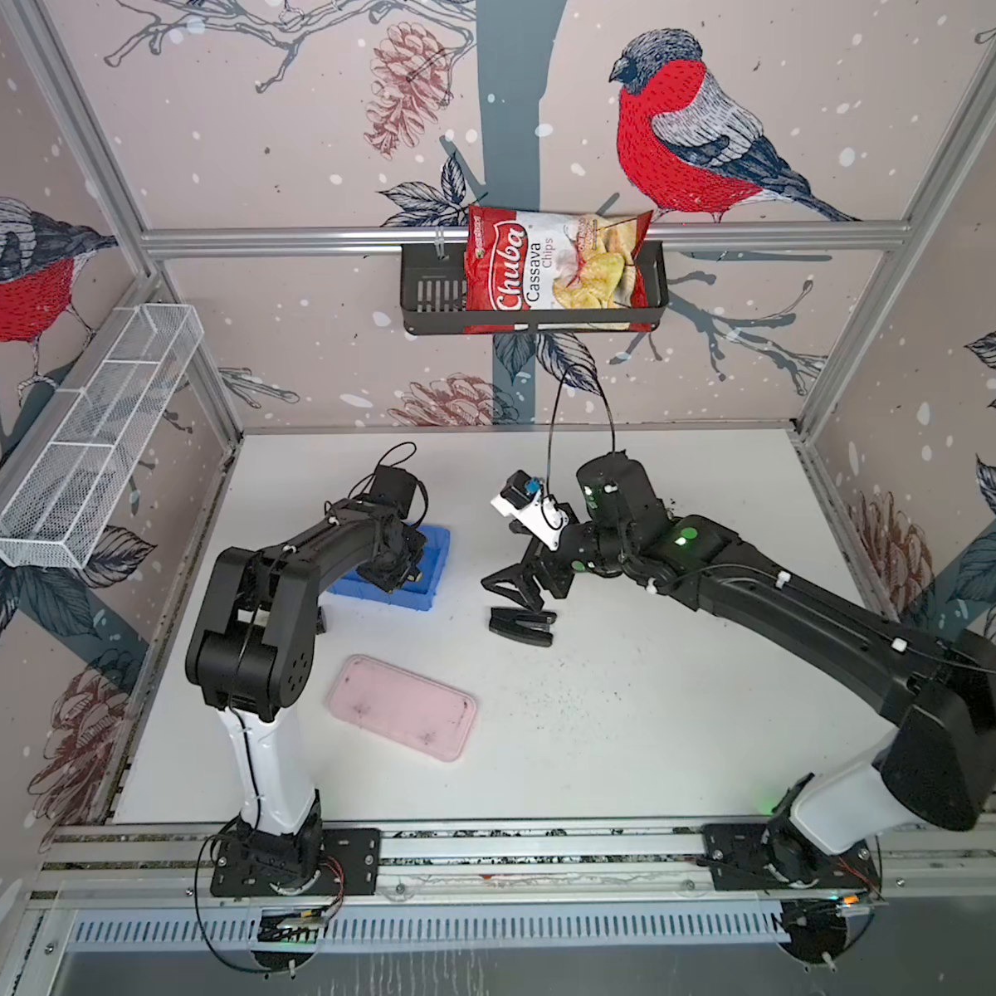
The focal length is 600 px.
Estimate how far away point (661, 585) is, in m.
0.573
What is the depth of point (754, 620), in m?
0.529
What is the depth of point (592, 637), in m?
0.942
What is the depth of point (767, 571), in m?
0.528
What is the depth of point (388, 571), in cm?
89.3
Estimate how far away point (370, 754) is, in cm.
84.5
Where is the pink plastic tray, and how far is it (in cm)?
(369, 694), 87.4 cm
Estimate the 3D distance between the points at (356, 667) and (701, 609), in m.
0.526
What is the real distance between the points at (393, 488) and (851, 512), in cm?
87.6
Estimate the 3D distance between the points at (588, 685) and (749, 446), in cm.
62.2
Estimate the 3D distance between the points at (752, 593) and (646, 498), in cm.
13.7
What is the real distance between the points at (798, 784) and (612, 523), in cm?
38.3
